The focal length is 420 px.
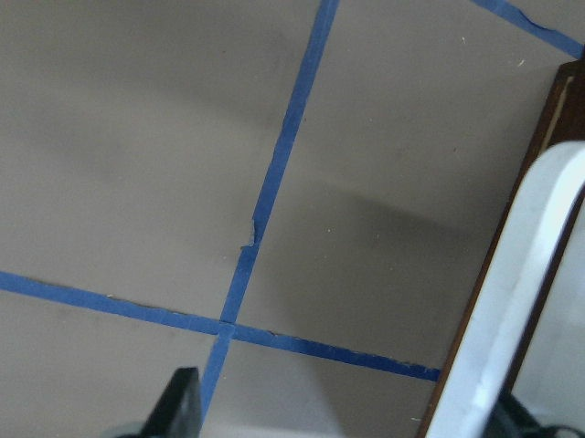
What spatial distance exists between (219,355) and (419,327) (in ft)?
0.450

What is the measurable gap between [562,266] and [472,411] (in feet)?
0.360

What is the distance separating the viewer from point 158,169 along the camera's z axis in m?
0.236

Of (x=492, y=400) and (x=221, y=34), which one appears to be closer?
(x=492, y=400)

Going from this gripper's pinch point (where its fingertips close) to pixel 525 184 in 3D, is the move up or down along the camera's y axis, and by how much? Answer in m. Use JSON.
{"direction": "up", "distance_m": 0.070}

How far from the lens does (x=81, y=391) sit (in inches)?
9.77

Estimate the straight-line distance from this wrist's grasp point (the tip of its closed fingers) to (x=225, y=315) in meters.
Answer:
0.114

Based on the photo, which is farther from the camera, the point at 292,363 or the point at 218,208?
the point at 292,363

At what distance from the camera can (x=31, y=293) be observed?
232 millimetres

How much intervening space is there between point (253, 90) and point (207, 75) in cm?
2.6

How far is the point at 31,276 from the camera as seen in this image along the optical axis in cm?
23.0

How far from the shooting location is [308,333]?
27.6cm

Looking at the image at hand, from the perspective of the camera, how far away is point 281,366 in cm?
27.6

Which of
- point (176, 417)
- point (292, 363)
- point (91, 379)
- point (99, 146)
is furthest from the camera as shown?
point (292, 363)

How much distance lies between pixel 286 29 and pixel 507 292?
18.0cm

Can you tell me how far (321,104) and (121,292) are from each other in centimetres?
16.0

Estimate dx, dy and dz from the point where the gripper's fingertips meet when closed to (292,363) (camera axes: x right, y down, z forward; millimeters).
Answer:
(-13, 36, 117)

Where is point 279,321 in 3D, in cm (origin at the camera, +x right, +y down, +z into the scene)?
(-0.9, 6.4, 27.0)

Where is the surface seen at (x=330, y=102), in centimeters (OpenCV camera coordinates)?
(2.2, -7.0, 25.2)

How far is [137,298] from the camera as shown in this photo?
24.6 centimetres

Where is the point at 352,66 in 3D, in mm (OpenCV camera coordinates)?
(35, -92, 251)

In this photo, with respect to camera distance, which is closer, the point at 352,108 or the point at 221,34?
the point at 221,34

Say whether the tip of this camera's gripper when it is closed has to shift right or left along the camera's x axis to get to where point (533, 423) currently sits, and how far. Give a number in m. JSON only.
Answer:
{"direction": "right", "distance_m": 0.051}

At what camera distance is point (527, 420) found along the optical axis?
11.0cm

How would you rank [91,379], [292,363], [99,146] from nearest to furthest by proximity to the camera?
[99,146] < [91,379] < [292,363]

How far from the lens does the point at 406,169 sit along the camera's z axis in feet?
0.891

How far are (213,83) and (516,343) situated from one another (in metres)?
0.191
